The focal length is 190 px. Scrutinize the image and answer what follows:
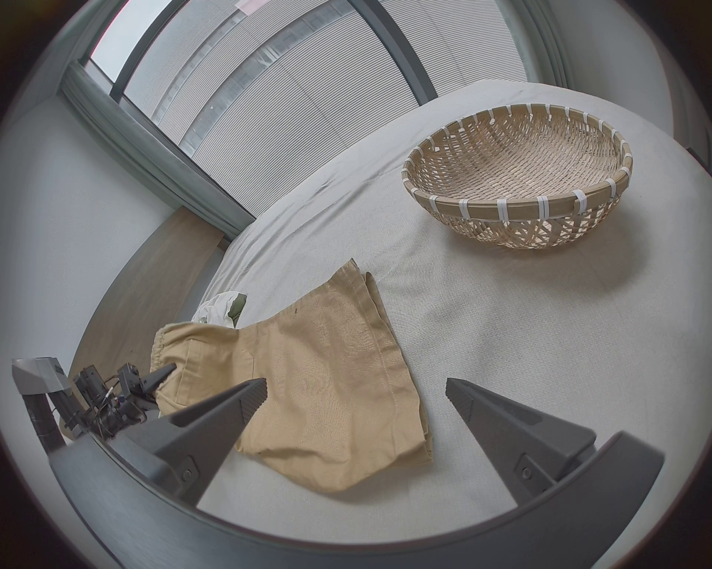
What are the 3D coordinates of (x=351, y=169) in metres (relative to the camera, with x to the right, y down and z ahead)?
(-0.011, -0.399, 0.599)

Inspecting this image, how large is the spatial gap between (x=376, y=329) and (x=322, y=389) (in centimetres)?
9.6

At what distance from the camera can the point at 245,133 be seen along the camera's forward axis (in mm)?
887

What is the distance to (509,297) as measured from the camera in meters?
0.141

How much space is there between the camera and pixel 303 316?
11.25 inches

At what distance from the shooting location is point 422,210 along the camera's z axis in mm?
273

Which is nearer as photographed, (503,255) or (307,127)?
(503,255)

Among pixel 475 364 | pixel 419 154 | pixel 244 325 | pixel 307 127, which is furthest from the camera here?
pixel 307 127

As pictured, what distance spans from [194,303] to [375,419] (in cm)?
124.1

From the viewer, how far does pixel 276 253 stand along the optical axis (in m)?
0.534

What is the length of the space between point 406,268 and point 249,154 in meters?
1.326

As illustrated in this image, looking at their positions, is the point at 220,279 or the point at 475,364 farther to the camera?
the point at 220,279

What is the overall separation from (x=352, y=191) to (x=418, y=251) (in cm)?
30.3

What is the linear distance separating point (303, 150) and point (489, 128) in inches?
43.97

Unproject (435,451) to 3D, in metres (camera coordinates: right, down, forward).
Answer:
(0.065, 0.133, 0.117)

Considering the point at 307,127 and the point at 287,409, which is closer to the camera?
the point at 287,409

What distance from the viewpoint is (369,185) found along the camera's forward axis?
1.409ft

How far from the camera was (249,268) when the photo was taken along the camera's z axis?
622mm

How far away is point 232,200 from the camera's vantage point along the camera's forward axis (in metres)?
1.105

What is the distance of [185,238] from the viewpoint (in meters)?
0.965

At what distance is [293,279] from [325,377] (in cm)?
23.6

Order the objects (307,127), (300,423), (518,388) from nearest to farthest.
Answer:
(518,388) < (300,423) < (307,127)

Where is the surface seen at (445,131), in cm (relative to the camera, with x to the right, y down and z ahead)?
(14.3, -24.1, 23.3)
